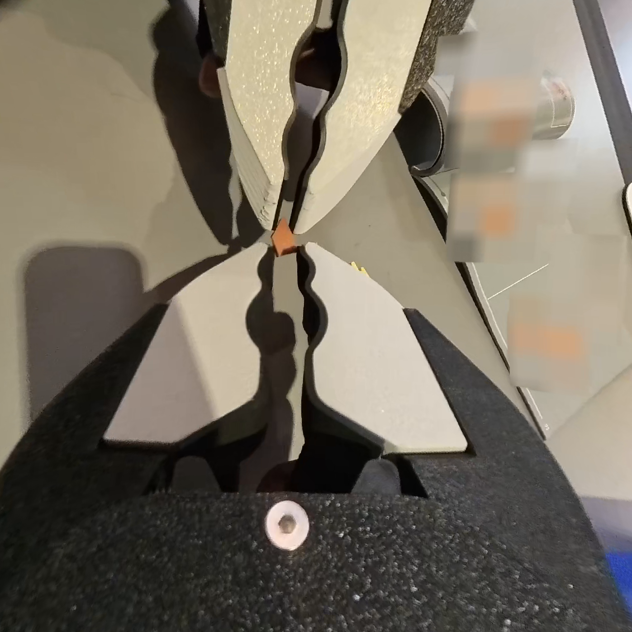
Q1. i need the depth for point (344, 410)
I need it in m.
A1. 0.073

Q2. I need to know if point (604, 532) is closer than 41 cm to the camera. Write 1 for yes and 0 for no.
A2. 1

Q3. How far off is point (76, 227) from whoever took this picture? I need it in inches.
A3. 6.2

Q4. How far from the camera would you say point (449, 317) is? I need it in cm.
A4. 24.2

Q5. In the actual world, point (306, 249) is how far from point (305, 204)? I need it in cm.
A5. 1.9

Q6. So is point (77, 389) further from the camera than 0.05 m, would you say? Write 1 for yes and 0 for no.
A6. 1

